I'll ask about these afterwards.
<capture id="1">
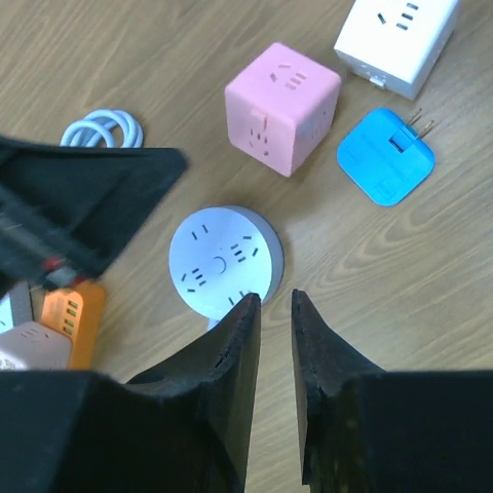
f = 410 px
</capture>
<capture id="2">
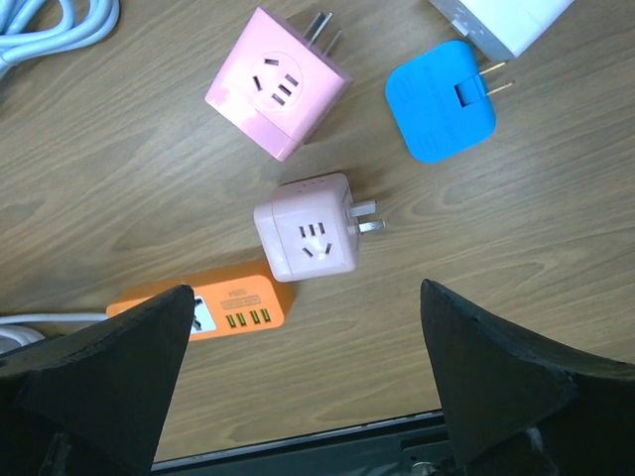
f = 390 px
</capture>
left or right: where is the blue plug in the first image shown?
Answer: Right.
